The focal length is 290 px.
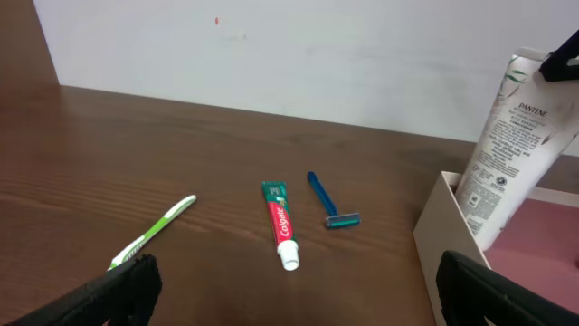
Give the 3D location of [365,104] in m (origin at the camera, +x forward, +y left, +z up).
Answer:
(0.592, -0.147, 0.120)

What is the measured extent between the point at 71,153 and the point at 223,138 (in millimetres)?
224

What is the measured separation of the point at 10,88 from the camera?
1.841ft

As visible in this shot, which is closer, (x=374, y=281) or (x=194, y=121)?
(x=374, y=281)

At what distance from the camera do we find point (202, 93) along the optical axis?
61.6 centimetres

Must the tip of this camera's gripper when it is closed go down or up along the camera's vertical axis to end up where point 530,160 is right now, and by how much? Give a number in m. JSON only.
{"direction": "up", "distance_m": 0.036}

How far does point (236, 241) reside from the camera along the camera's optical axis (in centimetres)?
32.1

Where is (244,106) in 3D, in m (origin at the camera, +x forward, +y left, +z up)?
(0.622, 0.100, 0.122)

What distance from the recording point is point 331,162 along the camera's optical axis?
0.483m

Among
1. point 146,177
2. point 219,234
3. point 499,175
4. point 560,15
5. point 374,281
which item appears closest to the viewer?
point 499,175

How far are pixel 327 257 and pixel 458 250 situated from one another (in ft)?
0.417

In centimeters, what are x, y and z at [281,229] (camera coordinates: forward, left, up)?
(31.9, 1.1, -7.1)

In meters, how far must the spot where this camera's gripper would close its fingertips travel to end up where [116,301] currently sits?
0.049

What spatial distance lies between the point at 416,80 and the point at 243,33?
0.336 metres

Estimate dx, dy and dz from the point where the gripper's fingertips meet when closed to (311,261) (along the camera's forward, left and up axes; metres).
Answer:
(0.213, -0.021, -0.068)

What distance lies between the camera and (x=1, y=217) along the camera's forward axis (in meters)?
0.314

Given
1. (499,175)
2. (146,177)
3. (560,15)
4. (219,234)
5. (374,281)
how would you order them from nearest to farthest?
(499,175), (374,281), (219,234), (146,177), (560,15)

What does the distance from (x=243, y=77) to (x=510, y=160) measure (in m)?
0.475

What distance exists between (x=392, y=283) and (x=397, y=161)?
0.261m

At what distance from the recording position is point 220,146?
1.604 ft

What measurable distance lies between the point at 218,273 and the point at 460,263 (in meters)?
0.246

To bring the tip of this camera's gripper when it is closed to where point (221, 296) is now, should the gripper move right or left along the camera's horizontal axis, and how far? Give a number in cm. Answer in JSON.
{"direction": "left", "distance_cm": 6.3}

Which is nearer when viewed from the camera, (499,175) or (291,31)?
(499,175)

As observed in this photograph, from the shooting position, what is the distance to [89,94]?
613 millimetres

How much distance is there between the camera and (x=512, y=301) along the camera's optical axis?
0.064 m

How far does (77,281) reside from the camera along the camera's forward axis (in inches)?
10.29

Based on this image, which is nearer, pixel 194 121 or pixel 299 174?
pixel 299 174
